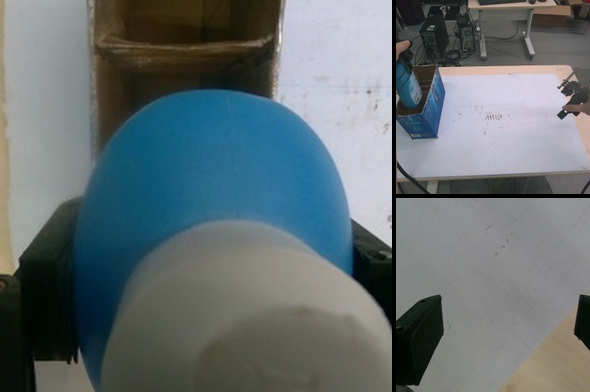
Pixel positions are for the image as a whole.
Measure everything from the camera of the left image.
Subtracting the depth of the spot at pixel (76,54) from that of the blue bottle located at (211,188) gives -0.265 m.
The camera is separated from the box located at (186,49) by 0.209 m.
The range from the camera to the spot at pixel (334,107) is 0.378 m.
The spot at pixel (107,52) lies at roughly 0.212 m from the camera.
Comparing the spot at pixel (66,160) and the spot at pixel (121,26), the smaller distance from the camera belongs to the spot at pixel (121,26).
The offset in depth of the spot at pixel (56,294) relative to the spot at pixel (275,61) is -0.117 m.
